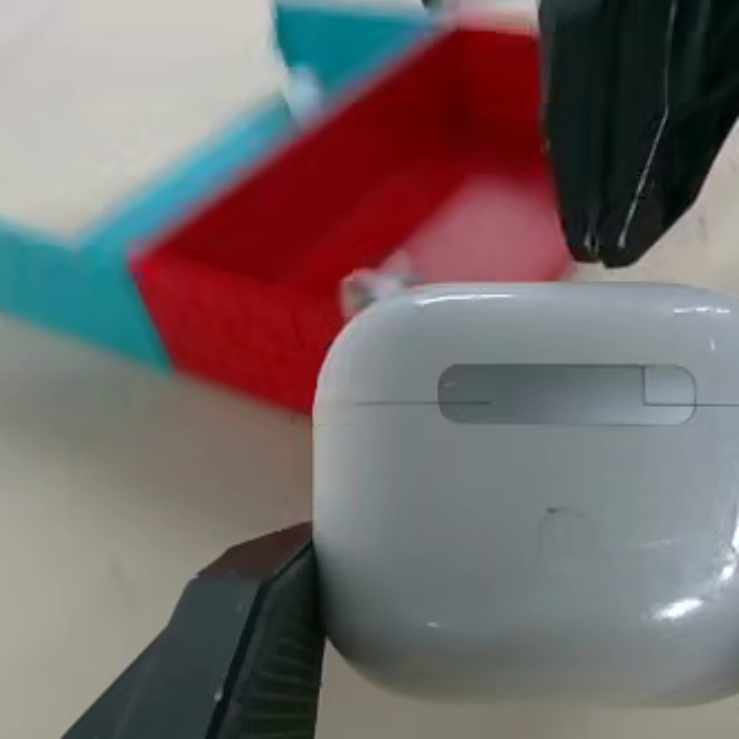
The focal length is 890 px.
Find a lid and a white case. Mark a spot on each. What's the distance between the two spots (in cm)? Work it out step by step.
Lid: at (503, 349), depth: about 8.9 cm
White case: at (557, 467), depth: about 8.9 cm
Offset in the image plane: about 1.3 cm
Depth offset = 8.9 - 8.9 = 0.0 cm
Total distance = sqrt(offset in the image plane^2 + depth offset^2) = sqrt(1.3^2 + 0.0^2) = 1.3 cm
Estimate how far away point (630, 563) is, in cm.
8.7
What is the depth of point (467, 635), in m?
0.088
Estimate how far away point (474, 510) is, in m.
0.089
